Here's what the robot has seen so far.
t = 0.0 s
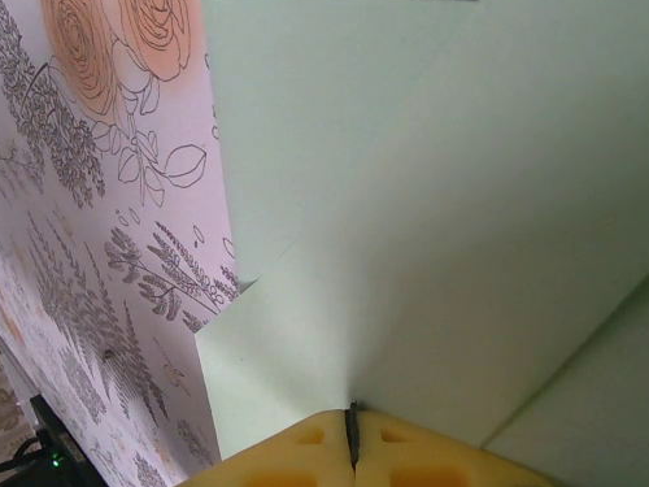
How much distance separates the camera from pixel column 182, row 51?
92 mm.

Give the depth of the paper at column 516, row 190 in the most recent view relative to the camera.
55 mm.

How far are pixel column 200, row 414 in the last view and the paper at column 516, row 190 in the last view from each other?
136 mm.

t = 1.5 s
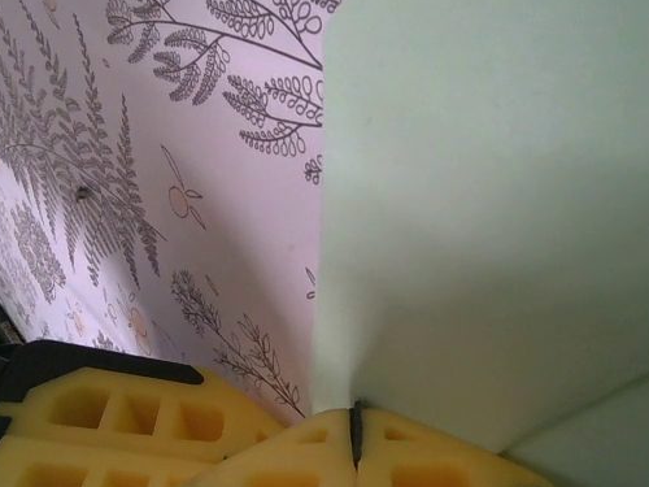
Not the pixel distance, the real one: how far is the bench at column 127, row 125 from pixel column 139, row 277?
49 mm.

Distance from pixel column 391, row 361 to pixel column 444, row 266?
22 mm.

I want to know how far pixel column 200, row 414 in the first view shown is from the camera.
161 mm.

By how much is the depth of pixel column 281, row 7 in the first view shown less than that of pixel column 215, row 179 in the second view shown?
37 mm.

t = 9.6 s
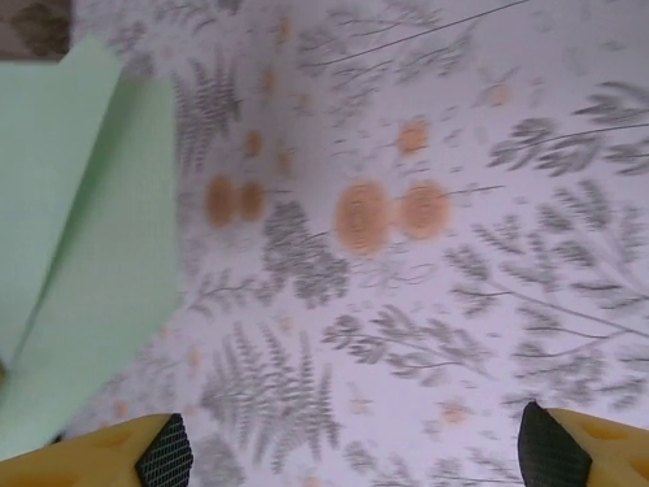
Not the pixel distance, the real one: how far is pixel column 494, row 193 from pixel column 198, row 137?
267 mm.

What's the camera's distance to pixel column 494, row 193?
222 mm.

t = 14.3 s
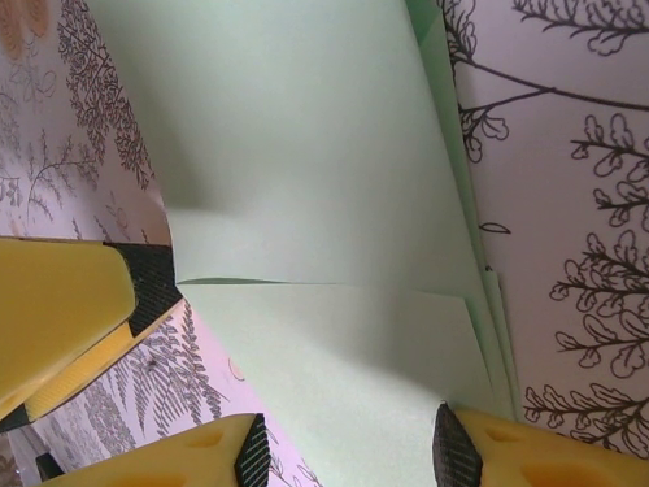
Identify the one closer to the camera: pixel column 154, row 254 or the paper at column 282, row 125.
The paper at column 282, row 125.

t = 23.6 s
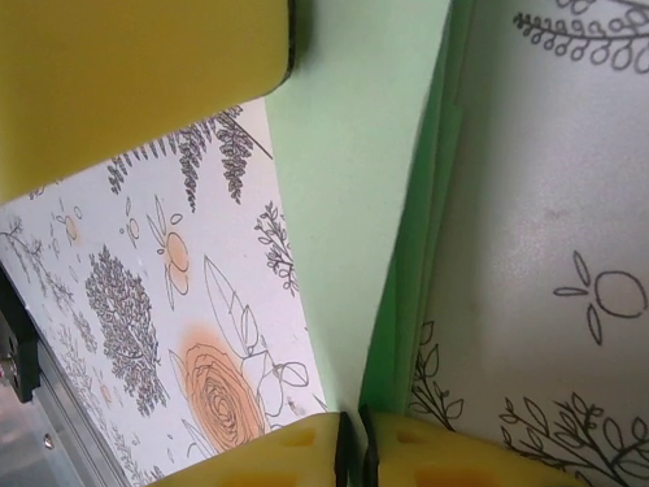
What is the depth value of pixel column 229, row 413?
137 mm.

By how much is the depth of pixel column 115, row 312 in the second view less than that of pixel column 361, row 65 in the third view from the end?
92 mm.

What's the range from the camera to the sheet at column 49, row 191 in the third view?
204 mm.

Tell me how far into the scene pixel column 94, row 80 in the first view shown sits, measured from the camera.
127 mm.

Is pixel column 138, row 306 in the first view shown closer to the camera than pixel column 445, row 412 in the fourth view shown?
No.

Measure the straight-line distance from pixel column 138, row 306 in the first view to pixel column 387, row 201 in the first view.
121 mm.

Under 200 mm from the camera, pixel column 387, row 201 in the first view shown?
Yes.

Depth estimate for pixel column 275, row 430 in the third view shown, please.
336 mm.

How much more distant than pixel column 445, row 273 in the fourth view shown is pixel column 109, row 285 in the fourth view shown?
22 mm.

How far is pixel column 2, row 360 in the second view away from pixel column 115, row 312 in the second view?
81 mm.

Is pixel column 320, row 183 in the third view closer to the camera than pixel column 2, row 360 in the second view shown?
No.

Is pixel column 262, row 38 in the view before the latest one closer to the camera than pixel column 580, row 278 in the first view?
No.

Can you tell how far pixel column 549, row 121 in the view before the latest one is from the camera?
65 mm.

